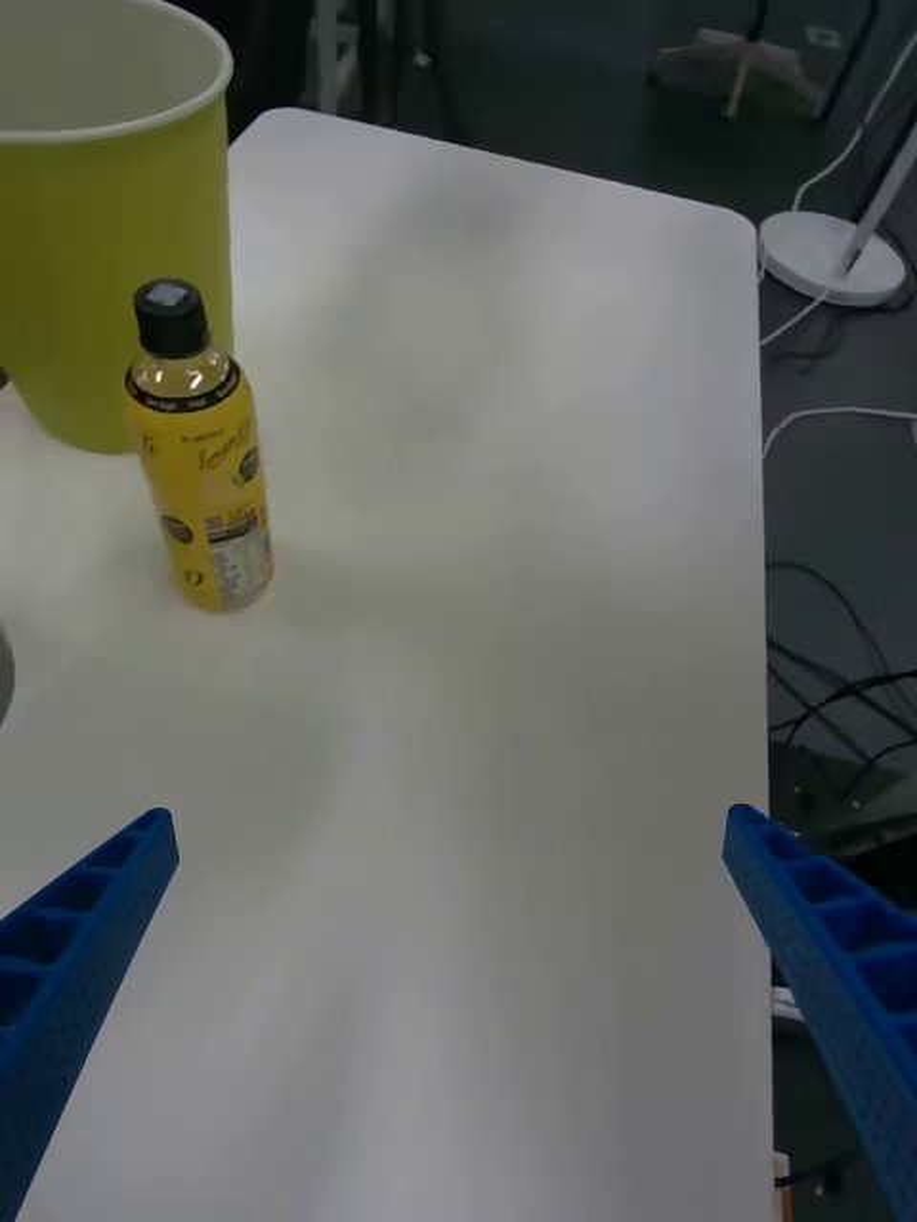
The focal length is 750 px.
Q1. What is the direct line distance between the green bin near (115, 247) and the bottle near (205, 485)?
A1. ~15.8 cm

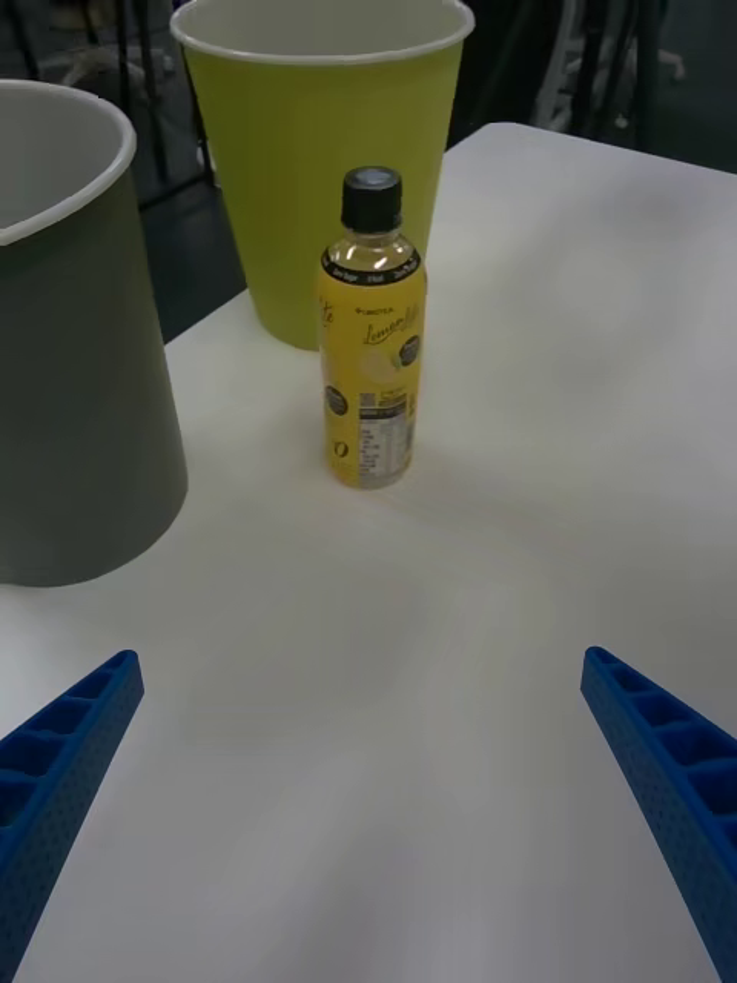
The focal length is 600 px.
Q2. What is the direct line distance between the gray bin near (71, 340) and the bottle near (370, 330)?
A2. ~14.9 cm

